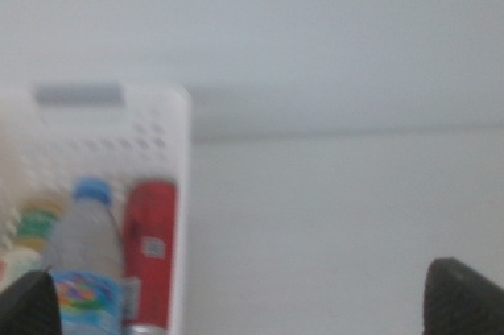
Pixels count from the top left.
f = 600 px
Compute the depth of the slim red can at 151,252 in camera coordinates.
47.6 cm.

Compute the depth of the green label at 19,251 in camera coordinates.
50.9 cm.

Is the target, the green label at 19,251, left or right of where the fingers are?
Left.

Sideways move to line up with the slim red can at 151,252, please.
Left by 6.2 cm.

